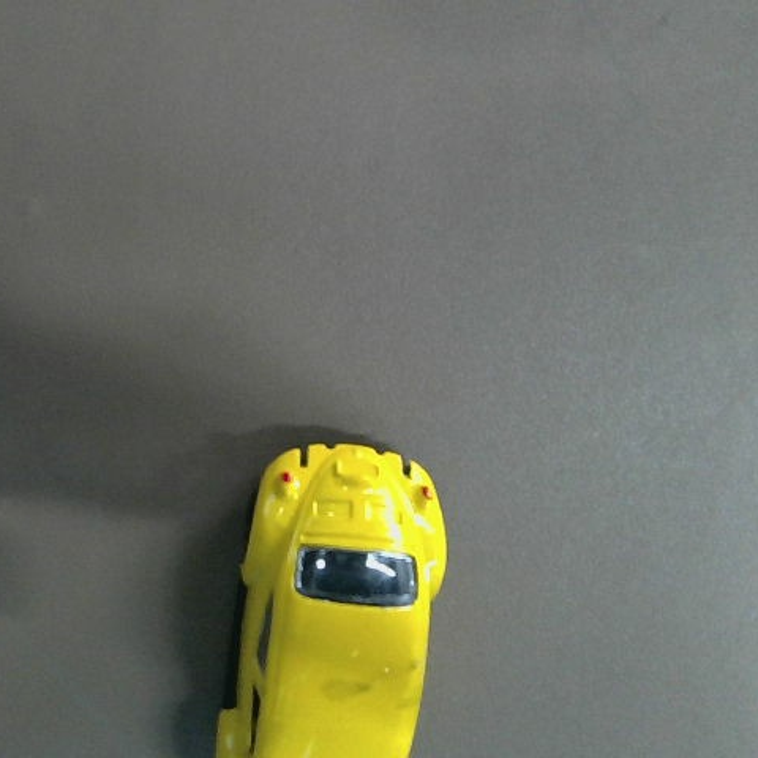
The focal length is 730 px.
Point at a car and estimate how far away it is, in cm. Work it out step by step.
Position in the image: (345, 551)
Opposite edges: (240, 593), (429, 622)
Span in pixels = sqrt((429 - 240)**2 + (622 - 593)**2) = 191 px
True span ~ 4.5 cm
Distance = focal length * true span / span in pixels = 730 * 4.5 / 191 = 17.2 cm
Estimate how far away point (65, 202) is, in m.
0.167
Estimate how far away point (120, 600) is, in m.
0.190
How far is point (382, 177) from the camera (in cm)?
16.9
